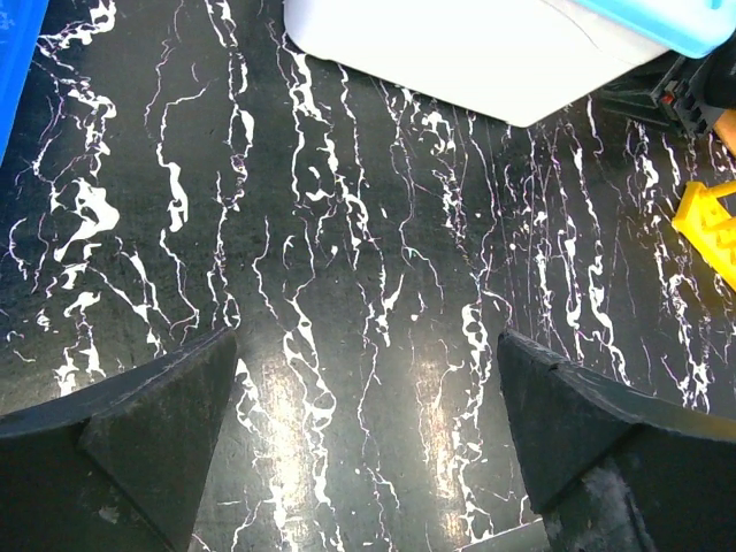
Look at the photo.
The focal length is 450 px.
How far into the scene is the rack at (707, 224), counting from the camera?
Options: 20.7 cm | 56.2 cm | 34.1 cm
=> 56.2 cm
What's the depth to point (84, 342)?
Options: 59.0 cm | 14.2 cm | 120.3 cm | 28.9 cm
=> 28.9 cm
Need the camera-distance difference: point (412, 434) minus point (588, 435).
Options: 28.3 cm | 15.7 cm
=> 28.3 cm
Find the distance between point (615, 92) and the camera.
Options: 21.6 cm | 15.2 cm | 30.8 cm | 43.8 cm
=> 43.8 cm
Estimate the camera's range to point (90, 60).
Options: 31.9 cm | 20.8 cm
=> 31.9 cm
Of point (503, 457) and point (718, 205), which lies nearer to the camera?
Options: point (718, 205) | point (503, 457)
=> point (503, 457)
